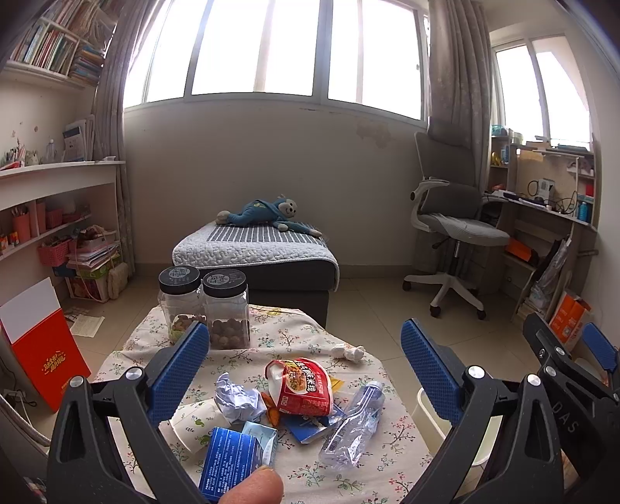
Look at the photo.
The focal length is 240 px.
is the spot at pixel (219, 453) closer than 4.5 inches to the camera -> No
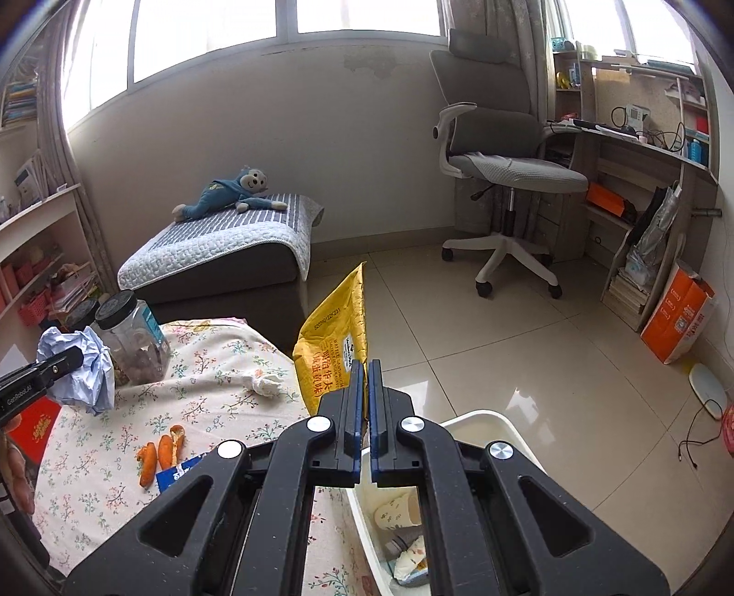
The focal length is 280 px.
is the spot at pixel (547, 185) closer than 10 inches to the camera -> No
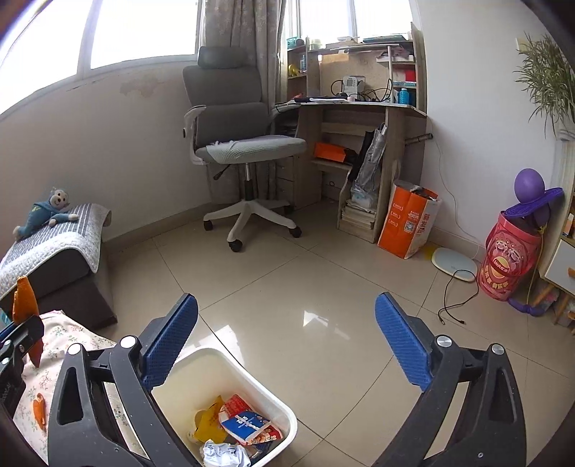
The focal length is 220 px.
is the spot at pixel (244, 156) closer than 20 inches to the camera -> No
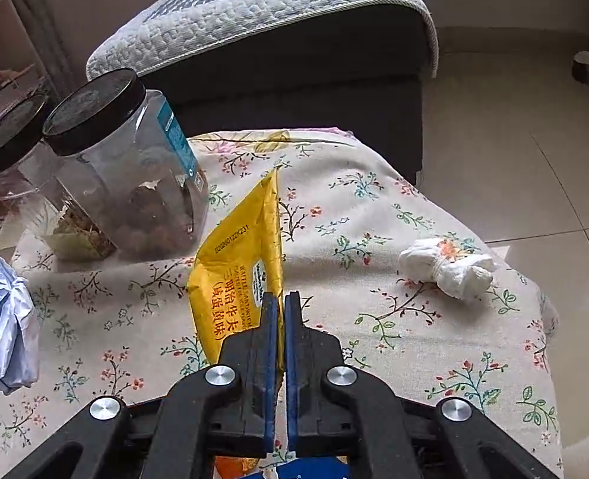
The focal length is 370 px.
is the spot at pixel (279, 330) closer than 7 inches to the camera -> Yes
